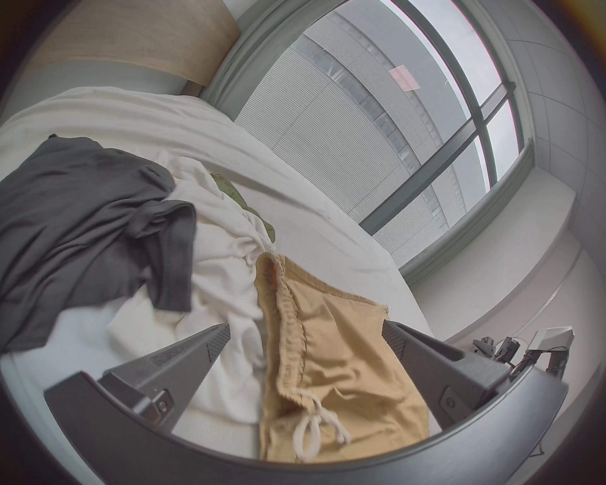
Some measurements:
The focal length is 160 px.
Between the point at (245,119) and the point at (328,348), how far is it? (Unit: cm) Format: JSON
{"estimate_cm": 122.2}
Camera distance of the point at (435,145)? (Unit: cm) Format: JSON
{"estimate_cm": 102.5}
Give the depth of the point at (399,221) relative to the camera. (Unit: cm) Format: JSON
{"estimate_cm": 147.0}
